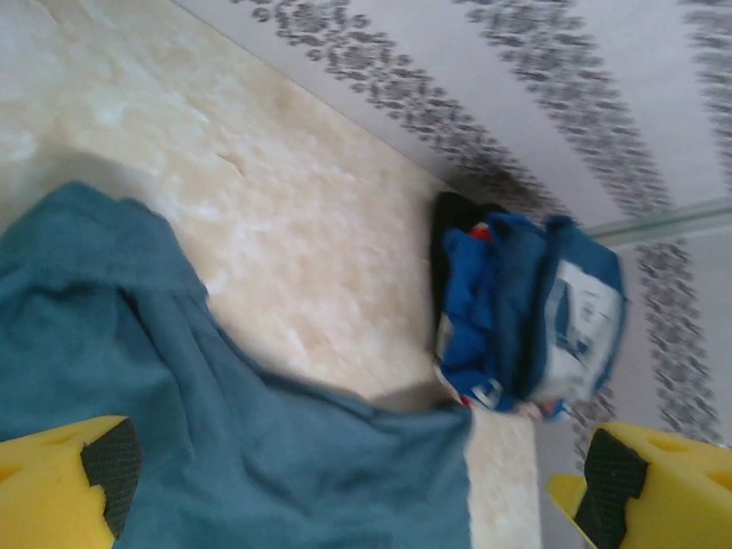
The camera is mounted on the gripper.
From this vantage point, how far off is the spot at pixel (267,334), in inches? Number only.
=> 14.7
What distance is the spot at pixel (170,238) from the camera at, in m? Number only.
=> 0.282
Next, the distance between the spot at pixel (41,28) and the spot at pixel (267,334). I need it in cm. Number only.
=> 25.7
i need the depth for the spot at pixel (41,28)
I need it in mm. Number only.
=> 282
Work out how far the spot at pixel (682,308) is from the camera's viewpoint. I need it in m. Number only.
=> 0.698
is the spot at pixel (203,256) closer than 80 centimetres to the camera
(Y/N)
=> Y
